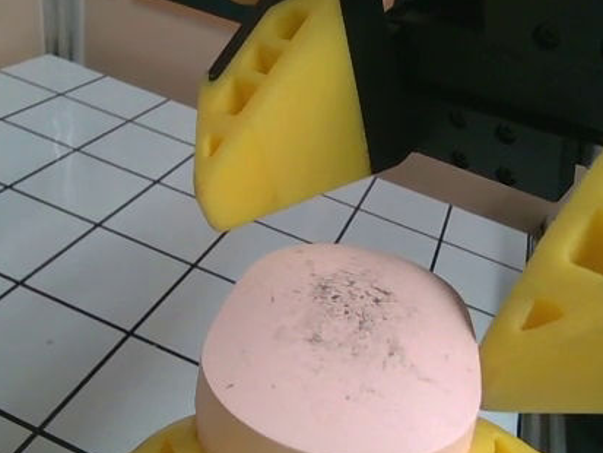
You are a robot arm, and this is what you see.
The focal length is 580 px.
depth of the spot at <200, 273>
In inches, please. Digits only.
20.0
When you look at this photo, can you tell me which of the two, the spot at <351, 22> or the spot at <286, 238>, is positioned farther away from the camera that took it?
spot at <286, 238>
I want to know how far the spot at <224, 16> is from the camera. In inches, please. Digits only.
30.8
Depth reading at the spot at <346, 294>? In inches, please. Digits only.
3.4
How far does the spot at <224, 16> sit from the spot at <437, 326>? In inches, please. Digits only.
30.2
distance from camera to the spot at <593, 254>? In inches, please. Digits only.
3.7
Calculate the distance from the spot at <351, 22> to the spot at <286, 238>. In inches, please. Digits only.
17.1
